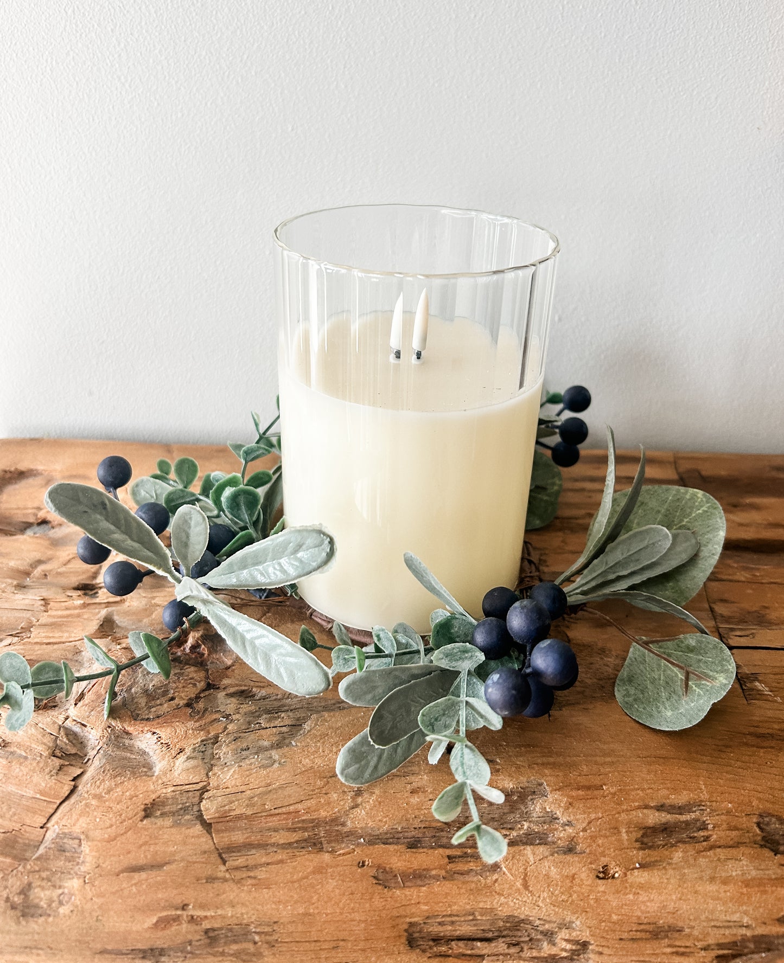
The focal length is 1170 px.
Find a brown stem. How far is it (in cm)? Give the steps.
Pixel: (653, 650)
Opposite edges: (584, 605), (712, 684)
Apparent span = √((712 − 584)² + (684 − 605)²) = 150 px
True span ≈ 5.3 cm
Distance = focal length × true span ÷ apparent span = 1170 × 5.3 ÷ 150 = 41.3 cm
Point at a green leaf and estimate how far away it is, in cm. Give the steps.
Pixel: (260, 644)
Opposite edges: (179, 584), (324, 691)
Apparent span = √((324 − 179)² + (691 − 584)²) = 180 px
True span ≈ 5.6 cm
Distance = focal length × true span ÷ apparent span = 1170 × 5.6 ÷ 180 = 36.4 cm
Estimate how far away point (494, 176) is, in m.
0.515
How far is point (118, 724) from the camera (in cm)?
40.6
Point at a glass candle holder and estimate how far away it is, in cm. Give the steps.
Pixel: (410, 398)
Opposite edges: (405, 620), (416, 207)
Apparent span = √((416 − 405)² + (620 − 207)²) = 413 px
True span ≈ 14.7 cm
Distance = focal length × true span ÷ apparent span = 1170 × 14.7 ÷ 413 = 41.6 cm
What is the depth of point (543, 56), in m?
0.491
